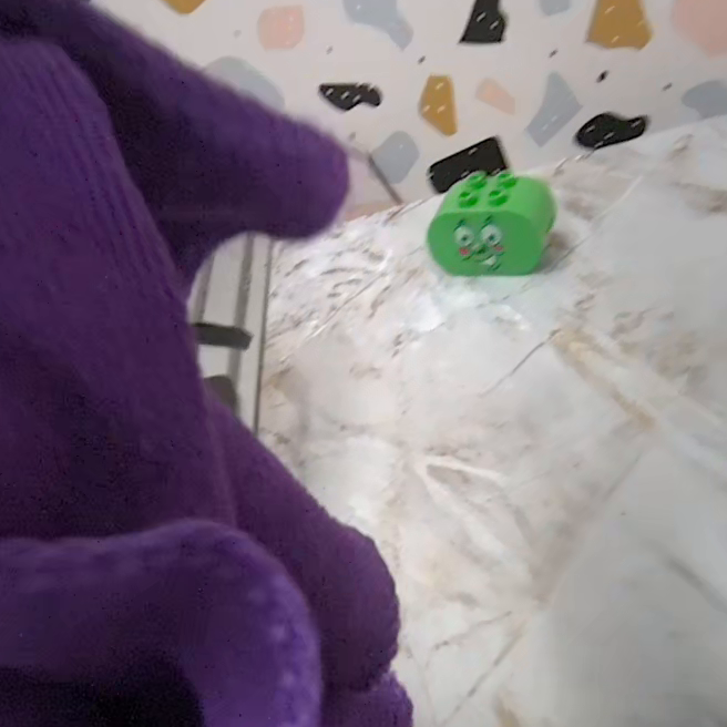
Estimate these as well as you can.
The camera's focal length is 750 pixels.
(1) Give me the width of the green toy block at (491, 226), please. Report lengths in cm. No need to be exact. Don't use digits.
Solution: Six centimetres
(2) How far off is the green toy block at (491, 226) from whoever took this picture? Report lengths in cm. No need to be exact. Don't use digits.
Solution: Thirty-nine centimetres
